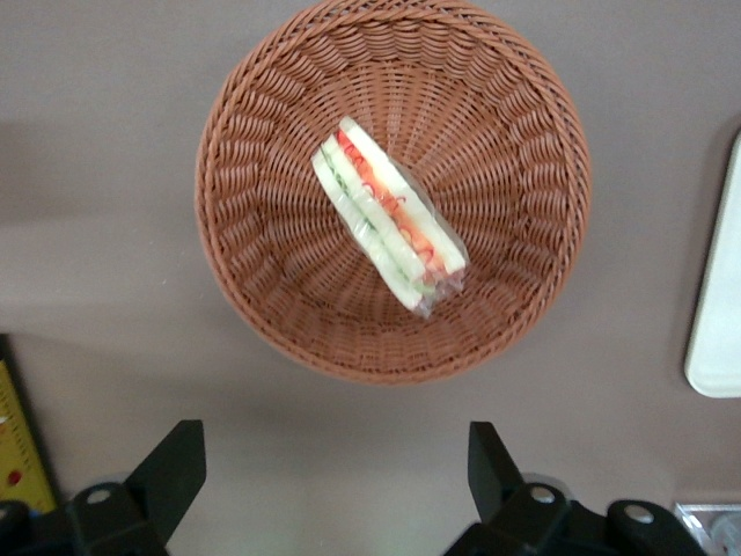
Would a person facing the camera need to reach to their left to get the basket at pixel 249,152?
No

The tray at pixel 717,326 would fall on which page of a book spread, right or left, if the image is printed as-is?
Right

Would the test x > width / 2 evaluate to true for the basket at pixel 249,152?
No

